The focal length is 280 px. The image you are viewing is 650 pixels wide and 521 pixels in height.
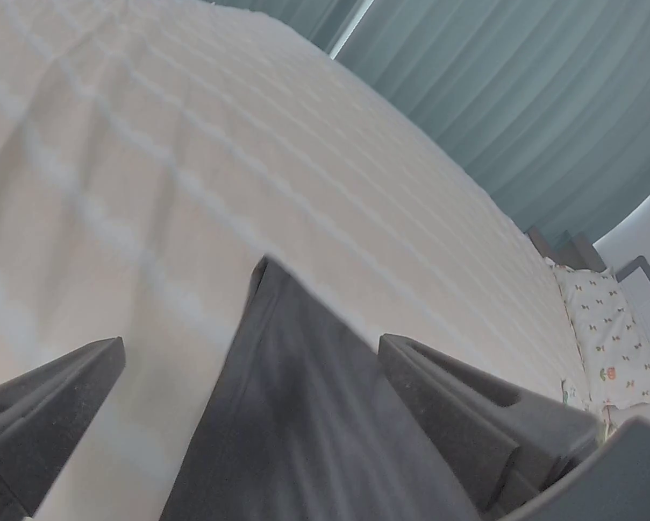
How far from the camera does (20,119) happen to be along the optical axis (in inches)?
4.05

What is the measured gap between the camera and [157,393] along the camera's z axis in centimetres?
11.5

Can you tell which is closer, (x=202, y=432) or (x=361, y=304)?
(x=202, y=432)

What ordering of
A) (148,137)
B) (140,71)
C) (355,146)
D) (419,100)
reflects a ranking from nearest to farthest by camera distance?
(148,137) → (140,71) → (355,146) → (419,100)

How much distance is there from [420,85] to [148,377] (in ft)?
4.685

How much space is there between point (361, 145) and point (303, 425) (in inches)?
16.93

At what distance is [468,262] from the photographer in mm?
477

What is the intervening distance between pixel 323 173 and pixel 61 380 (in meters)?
0.312

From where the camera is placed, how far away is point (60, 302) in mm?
98

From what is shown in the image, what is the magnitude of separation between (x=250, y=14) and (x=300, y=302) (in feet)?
3.112

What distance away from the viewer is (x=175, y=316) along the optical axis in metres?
0.139

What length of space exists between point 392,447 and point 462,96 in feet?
4.599

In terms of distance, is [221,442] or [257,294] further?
[257,294]

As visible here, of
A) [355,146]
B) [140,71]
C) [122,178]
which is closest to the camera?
[122,178]

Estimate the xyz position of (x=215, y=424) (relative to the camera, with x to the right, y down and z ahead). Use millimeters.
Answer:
(-48, 83, 123)

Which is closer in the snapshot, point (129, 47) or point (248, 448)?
point (248, 448)

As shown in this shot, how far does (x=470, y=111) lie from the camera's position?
1.165 m

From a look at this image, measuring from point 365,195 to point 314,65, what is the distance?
0.519 meters

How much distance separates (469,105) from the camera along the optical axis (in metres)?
1.148

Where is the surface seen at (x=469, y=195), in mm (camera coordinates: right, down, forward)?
(439, -175, 813)

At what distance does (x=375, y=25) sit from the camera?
3.249ft

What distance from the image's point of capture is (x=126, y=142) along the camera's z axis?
0.163 m

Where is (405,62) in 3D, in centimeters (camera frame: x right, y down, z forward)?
(41.5, -85.7, 107.9)
